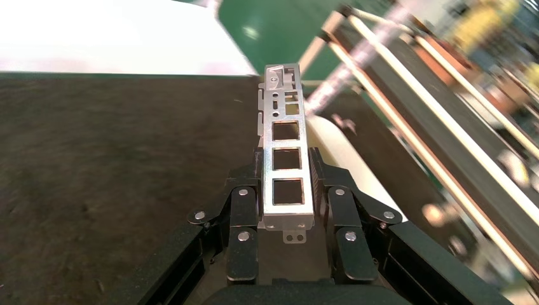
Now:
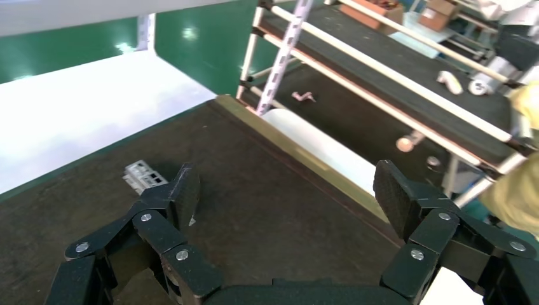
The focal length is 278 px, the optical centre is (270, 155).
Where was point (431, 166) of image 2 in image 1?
[453, 247]
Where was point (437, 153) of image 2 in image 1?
[464, 237]
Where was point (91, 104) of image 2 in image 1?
[123, 33]
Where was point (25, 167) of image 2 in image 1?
[13, 65]
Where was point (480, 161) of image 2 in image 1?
[528, 268]
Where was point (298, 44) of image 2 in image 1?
[366, 67]
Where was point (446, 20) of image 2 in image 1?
[512, 105]
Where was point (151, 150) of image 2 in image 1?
[162, 99]
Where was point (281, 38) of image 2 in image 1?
[349, 53]
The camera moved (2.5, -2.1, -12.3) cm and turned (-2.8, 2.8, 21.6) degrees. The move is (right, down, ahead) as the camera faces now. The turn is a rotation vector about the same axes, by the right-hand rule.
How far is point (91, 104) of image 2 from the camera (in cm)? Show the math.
Same point in image 1: (123, 33)
Lens distortion: small
With the camera's turn undone = (123, 33) rotated by (2.8, -2.8, -21.6) degrees = (63, 82)
Disparity in x = 63 - 91 = -28 px
Pixels from centre = 63 - 270 = -207 px
Depth = (focal length * move right - pixels from centre * move ahead) / disparity = (278 * 2.5 - (-207) * (-12.3)) / (-28) = (695 - 2546.1) / (-28) = -1851.1 / (-28) = 66.1 cm
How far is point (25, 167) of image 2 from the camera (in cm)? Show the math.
Same point in image 1: (13, 65)
Lens distortion: small
With the camera's turn undone = (13, 65) rotated by (2.8, -2.8, -21.6) degrees = (-35, 156)
Disparity in x = -35 - 25 = -60 px
Pixels from centre = -35 - 270 = -305 px
Depth = (focal length * move right - pixels from centre * move ahead) / disparity = (278 * 2.5 - (-305) * (-12.3)) / (-60) = (695 - 3751.5) / (-60) = -3056.5 / (-60) = 50.9 cm
